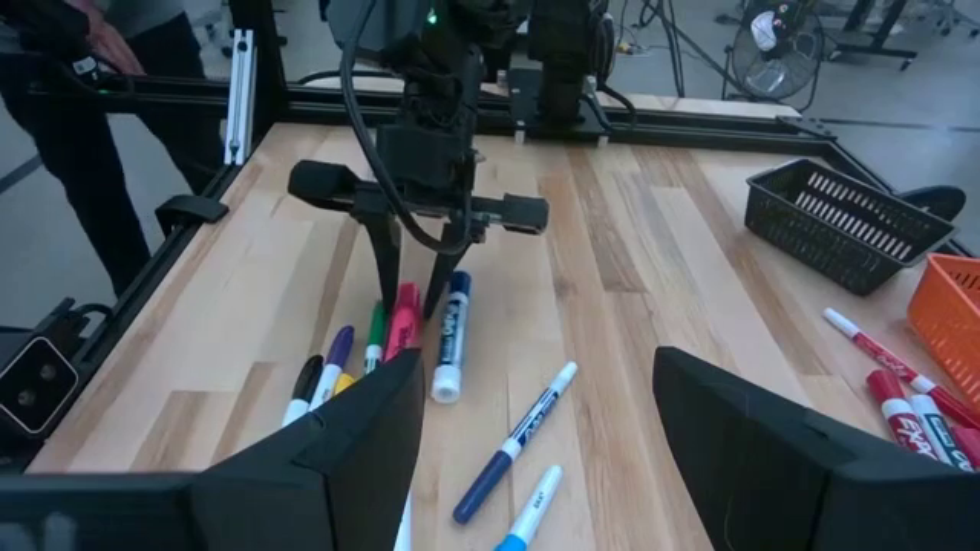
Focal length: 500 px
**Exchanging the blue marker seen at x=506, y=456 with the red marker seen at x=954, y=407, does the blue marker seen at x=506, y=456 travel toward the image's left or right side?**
Right

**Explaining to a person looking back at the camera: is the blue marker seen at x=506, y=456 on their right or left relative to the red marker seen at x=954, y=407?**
Right

